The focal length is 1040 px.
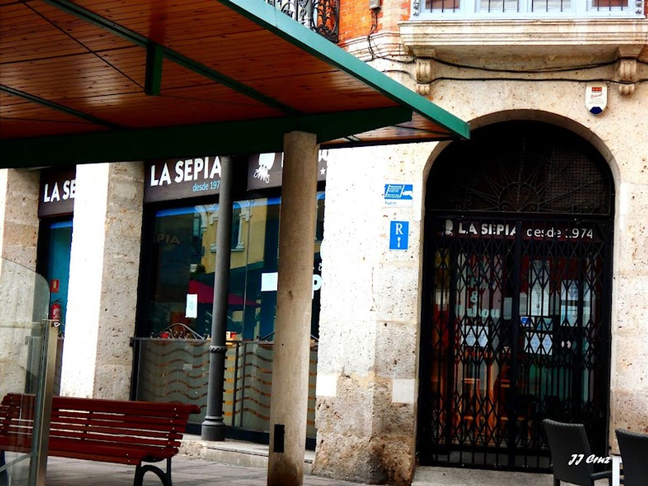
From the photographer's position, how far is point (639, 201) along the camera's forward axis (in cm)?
1095

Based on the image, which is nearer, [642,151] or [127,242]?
[642,151]

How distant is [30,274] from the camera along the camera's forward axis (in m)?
6.44

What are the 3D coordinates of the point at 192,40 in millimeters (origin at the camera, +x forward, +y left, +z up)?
(7230, 911, 1401)

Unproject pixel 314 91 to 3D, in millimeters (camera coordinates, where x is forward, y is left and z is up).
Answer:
(8398, 79, 1217)

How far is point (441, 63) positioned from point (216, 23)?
5218mm

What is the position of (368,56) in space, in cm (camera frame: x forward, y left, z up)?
(1187, -51, 212)

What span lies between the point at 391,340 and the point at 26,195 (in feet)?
29.8

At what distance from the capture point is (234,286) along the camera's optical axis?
1409 centimetres

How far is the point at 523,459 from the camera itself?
1150 cm

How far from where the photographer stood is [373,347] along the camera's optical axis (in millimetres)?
11336

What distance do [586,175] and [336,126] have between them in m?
3.87

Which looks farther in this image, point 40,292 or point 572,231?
point 572,231

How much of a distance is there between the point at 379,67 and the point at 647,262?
3.61 m

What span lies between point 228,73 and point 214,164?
626cm

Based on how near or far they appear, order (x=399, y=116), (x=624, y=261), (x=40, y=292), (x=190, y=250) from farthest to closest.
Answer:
1. (x=190, y=250)
2. (x=624, y=261)
3. (x=399, y=116)
4. (x=40, y=292)

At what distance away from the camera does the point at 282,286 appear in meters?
8.98

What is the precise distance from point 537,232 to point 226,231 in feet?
13.2

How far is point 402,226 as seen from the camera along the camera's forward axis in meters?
11.4

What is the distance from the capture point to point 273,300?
1345cm

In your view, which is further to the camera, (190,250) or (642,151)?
(190,250)

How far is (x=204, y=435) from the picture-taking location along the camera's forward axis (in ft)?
43.0

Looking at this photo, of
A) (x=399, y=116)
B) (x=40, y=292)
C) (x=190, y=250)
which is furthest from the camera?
(x=190, y=250)
